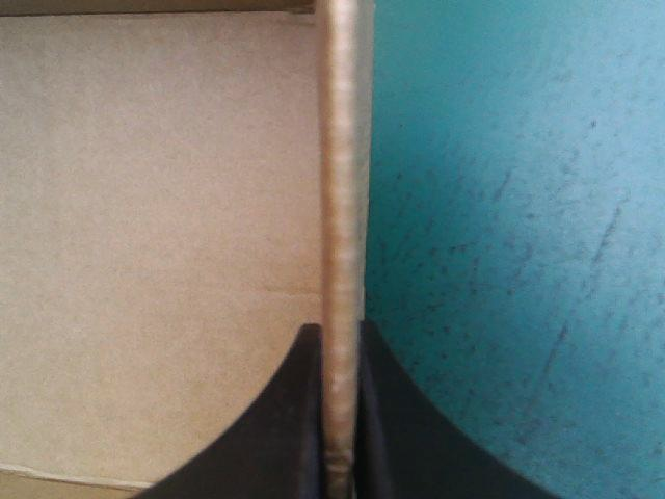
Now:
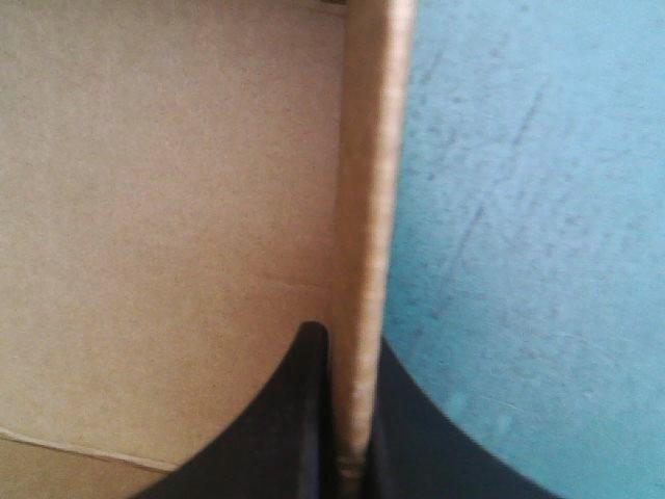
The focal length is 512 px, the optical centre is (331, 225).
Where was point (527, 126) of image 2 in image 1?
[609, 242]
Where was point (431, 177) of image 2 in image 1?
[508, 291]
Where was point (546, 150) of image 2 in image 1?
[631, 267]
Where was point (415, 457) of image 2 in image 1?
on the gripper
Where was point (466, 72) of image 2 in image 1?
[541, 190]
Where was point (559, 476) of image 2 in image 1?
out of view
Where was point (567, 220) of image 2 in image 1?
[661, 344]
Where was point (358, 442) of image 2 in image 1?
on the gripper
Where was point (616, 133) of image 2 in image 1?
out of view
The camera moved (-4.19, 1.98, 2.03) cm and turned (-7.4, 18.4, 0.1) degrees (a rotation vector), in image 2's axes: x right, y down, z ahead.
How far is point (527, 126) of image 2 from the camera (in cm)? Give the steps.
Same point in image 1: (609, 242)
Lens distortion: small
With the camera's turn undone = (609, 242) rotated by (7.4, -18.4, -0.1) degrees = (423, 177)
Parallax in x = 423 − 527 = -104 px
Pixels from centre = 423 − 331 = 92 px
Depth = (focal length × move right − pixels from centre × move ahead) ÷ parallax = (512 × (-4.19) − 92 × 2.03) ÷ (-104) = (-2145.28 − 186.76) ÷ (-104) = -2332.04 ÷ (-104) = 22.4 cm
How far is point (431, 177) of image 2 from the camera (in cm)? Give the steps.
Same point in image 1: (508, 291)
Lens distortion: small
With the camera's turn undone = (508, 291) rotated by (7.4, -18.4, -0.1) degrees = (336, 222)
Parallax in x = 336 − 431 = -95 px
Pixels from centre = 336 − 331 = 5 px
Depth = (focal length × move right − pixels from centre × move ahead) ÷ parallax = (512 × (-4.19) − 5 × 2.03) ÷ (-95) = (-2145.28 − 10.15) ÷ (-95) = -2155.43 ÷ (-95) = 22.7 cm
